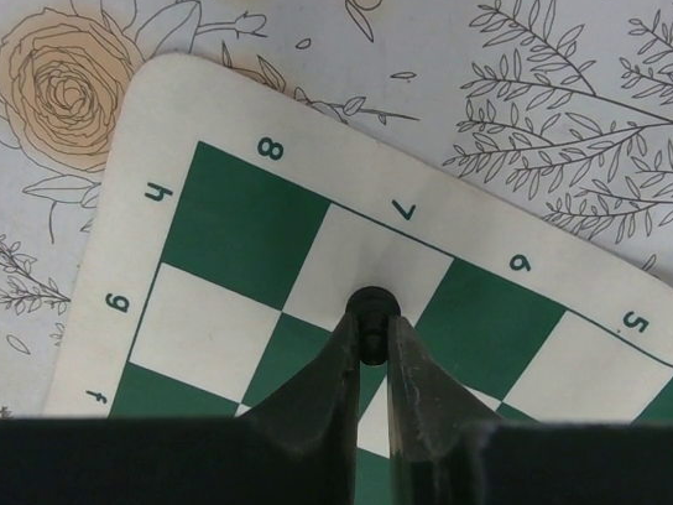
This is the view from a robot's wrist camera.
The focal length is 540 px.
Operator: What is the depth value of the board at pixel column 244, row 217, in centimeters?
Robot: 14.7 cm
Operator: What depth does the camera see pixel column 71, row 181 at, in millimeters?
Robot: 148 mm
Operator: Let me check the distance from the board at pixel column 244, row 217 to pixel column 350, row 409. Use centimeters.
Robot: 7.0 cm
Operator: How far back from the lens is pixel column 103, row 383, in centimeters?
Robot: 17.3 cm
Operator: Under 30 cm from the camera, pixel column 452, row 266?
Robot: yes
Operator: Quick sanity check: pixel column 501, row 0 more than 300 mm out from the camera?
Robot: no
